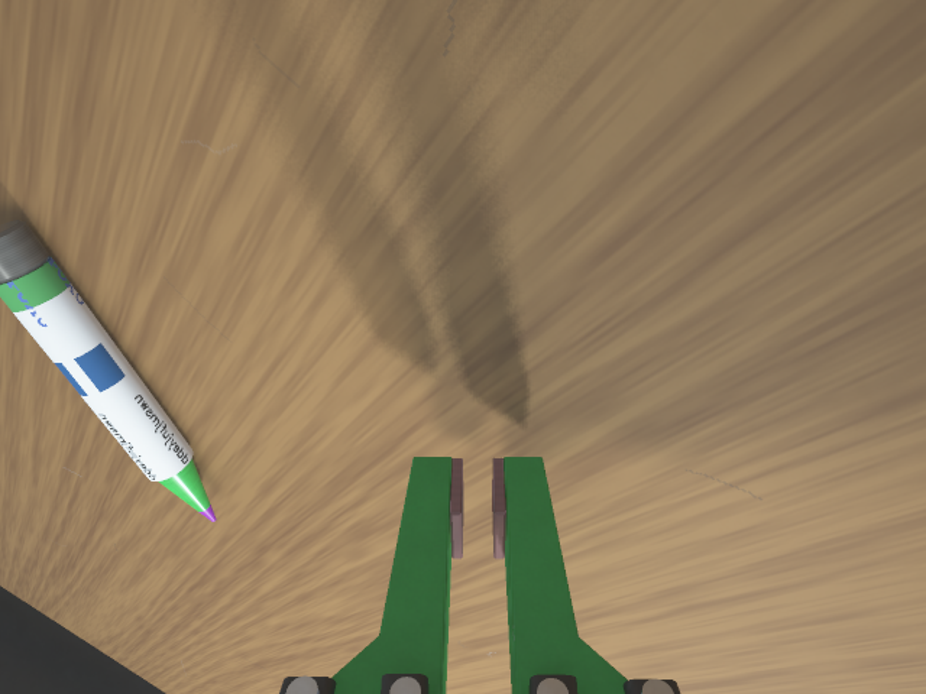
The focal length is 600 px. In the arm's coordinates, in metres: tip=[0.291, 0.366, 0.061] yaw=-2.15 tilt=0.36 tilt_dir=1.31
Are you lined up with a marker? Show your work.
Marker: pixel (94, 363)
Spot straight below the gripper: (495, 439)
Gap right in the image ≈ -0.115 m
Gap up in the image ≈ -0.001 m
Image right, in the arm's axes = (cos(yaw), sin(yaw)) = (cos(-2.15), sin(-2.15)) = (-0.547, -0.837)
Image up, in the arm's axes = (-sin(yaw), cos(yaw)) = (0.837, -0.547)
Move = gap right * image right + gap up * image up = -0.115 * (-0.547, -0.837) + (-0.001) * (0.837, -0.547) = (0.062, 0.097) m
Target = tip + move = (0.291, 0.366) + (0.062, 0.097) = (0.353, 0.463) m
Distance to move = sqrt(0.062^2 + 0.097^2) = 0.115 m
Lined up (within 0.02 m)? 0.115 >= 0.02, so no
